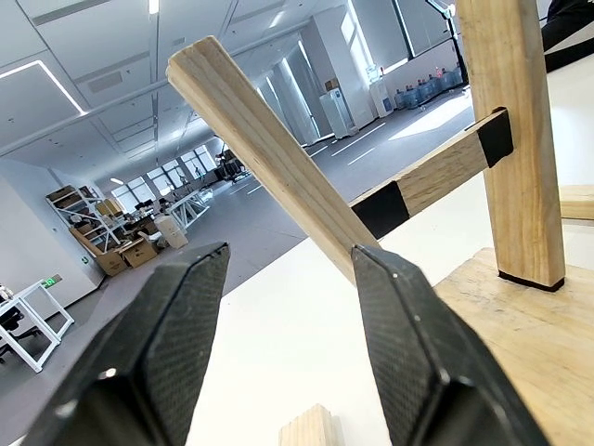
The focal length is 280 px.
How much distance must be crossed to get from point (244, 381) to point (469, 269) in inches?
9.20

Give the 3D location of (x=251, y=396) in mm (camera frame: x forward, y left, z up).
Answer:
(261, 41, -147)

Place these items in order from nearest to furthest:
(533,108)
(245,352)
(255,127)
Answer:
1. (255,127)
2. (533,108)
3. (245,352)

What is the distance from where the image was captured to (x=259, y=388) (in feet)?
0.870

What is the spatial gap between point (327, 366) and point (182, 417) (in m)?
0.207

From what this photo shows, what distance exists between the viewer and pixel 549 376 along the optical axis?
146 mm

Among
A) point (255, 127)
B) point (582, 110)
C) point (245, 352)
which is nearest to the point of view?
point (255, 127)

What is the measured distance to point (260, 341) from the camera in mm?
326

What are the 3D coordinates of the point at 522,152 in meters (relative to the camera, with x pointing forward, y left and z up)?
(0.163, -0.132, 0.049)

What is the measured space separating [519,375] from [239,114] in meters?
0.194

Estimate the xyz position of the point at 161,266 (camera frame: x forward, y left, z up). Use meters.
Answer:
(0.073, 0.035, -0.007)

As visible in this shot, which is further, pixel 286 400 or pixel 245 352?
pixel 245 352

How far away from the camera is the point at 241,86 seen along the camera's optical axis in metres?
0.107

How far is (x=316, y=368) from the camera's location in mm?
256

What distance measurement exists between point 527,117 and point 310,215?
13.7 cm

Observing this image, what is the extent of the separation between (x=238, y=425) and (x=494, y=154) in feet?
0.904

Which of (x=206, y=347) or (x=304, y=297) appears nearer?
(x=206, y=347)

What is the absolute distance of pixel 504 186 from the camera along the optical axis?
0.180m

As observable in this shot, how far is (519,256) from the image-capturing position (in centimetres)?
19.3

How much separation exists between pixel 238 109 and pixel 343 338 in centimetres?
23.0

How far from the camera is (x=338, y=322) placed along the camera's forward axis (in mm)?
293

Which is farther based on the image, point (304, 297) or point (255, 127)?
point (304, 297)

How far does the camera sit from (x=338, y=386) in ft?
0.754
